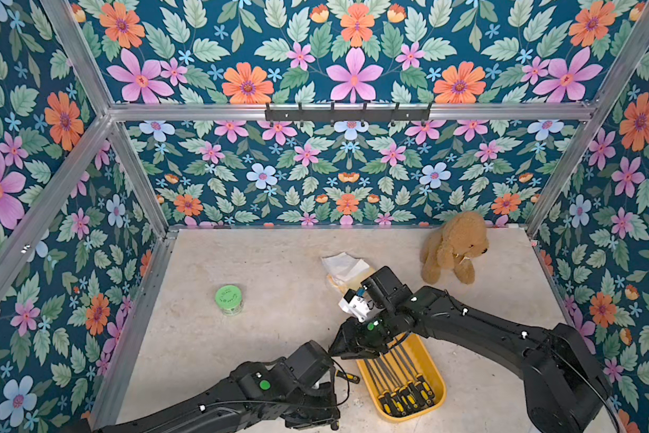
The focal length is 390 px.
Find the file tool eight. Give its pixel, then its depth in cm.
(354, 379), 90.1 cm
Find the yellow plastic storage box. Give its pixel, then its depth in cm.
(431, 377), 88.5 cm
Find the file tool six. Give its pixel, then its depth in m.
(393, 396), 0.877 m
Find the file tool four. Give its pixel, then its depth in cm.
(407, 394), 87.1 cm
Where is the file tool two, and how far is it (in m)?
(417, 390), 0.886 m
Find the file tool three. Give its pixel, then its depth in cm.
(406, 386), 89.4 cm
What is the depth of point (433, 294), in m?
0.664
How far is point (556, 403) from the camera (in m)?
0.465
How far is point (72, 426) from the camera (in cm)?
43.3
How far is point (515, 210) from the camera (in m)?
1.221
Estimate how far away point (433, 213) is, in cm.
123.0
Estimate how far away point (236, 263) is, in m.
1.147
